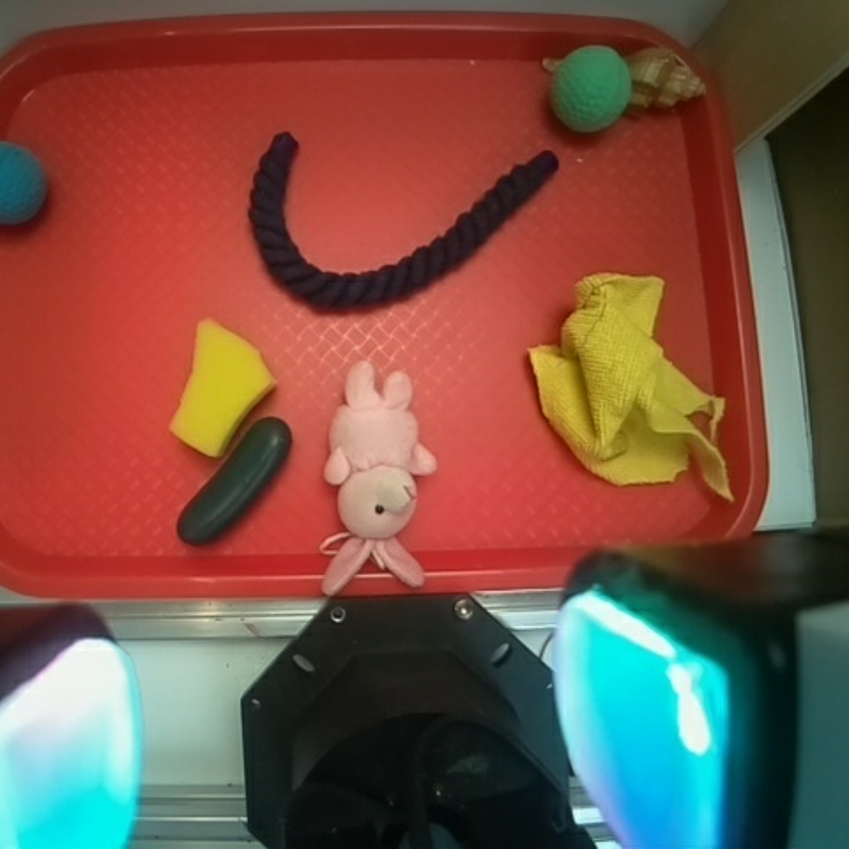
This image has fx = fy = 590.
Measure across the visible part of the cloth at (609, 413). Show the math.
Actual span: about 7.3 cm
Endpoints: (562, 438), (683, 375)
Span in the image = sqrt((683 - 562)^2 + (438 - 375)^2) = 136 px
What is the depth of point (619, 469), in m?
0.302
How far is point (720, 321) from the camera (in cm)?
30.8
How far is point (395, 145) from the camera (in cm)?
32.1
